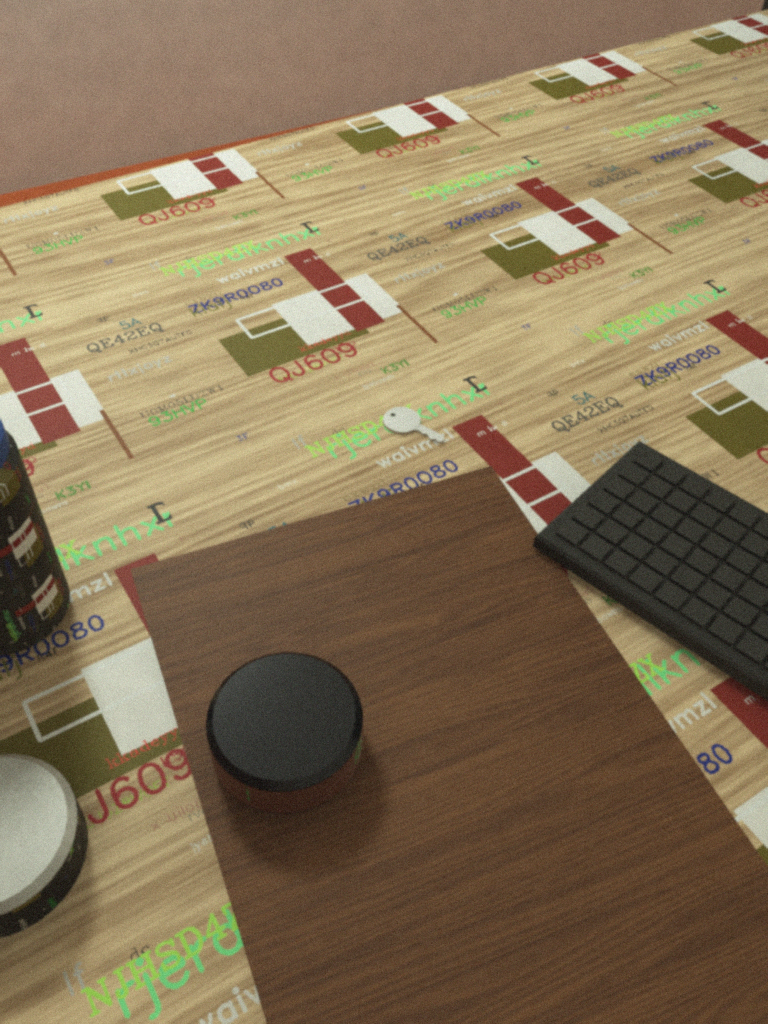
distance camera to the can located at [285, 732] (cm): 49.5
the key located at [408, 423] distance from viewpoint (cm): 71.1
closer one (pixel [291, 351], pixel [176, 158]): pixel [291, 351]
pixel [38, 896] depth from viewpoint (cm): 44.4
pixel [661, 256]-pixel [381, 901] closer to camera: pixel [381, 901]
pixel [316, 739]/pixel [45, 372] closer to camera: pixel [316, 739]
